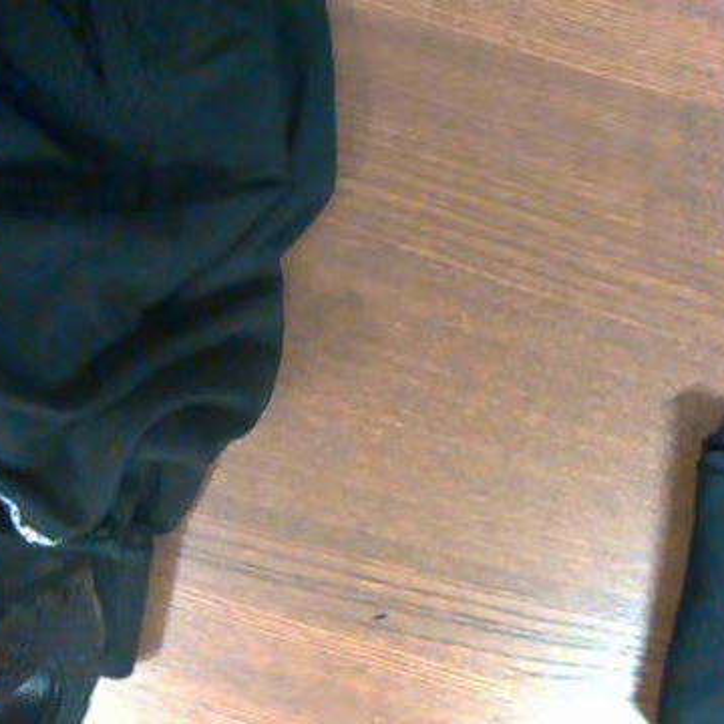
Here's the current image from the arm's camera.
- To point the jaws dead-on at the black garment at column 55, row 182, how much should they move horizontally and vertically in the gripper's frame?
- left 14.4 cm, up 2.4 cm
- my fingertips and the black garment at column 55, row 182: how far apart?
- about 23.9 cm
